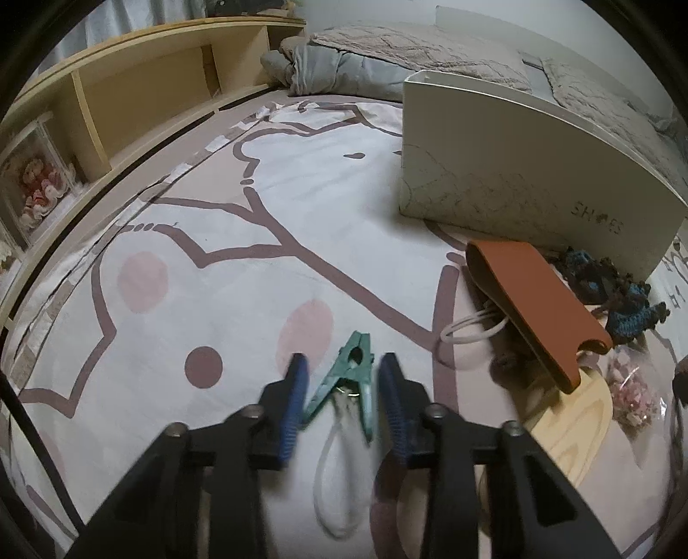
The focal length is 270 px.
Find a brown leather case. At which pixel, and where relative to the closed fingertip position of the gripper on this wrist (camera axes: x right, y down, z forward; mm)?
(537,296), offset (99, -34, -23)

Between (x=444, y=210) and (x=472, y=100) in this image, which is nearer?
(x=472, y=100)

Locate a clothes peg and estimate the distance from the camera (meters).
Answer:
(349, 379), 0.112 meters

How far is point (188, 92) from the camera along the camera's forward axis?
59.9 centimetres

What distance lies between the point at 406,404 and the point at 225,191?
0.767ft

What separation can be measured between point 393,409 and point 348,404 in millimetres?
27

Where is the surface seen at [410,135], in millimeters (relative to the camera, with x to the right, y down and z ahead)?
(48, -111, 156)

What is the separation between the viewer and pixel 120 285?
0.477ft

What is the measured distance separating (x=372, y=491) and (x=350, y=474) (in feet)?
0.039

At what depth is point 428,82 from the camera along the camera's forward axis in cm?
28.2

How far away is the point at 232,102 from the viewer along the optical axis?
566mm

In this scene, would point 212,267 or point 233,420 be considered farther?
point 212,267

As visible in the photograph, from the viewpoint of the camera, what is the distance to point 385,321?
0.454ft

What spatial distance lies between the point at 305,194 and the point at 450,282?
0.475 ft

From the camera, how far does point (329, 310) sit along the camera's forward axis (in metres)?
0.143

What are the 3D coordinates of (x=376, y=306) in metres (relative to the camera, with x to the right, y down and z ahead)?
(0.019, 0.006, 0.145)

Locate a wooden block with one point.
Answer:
(572,422)

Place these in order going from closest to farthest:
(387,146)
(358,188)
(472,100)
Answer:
(472,100), (358,188), (387,146)

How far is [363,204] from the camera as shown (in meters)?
0.213

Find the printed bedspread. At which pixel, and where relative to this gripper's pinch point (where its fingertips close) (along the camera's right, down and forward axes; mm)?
(224, 240), offset (-86, -74, 47)

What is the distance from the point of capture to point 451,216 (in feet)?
0.641
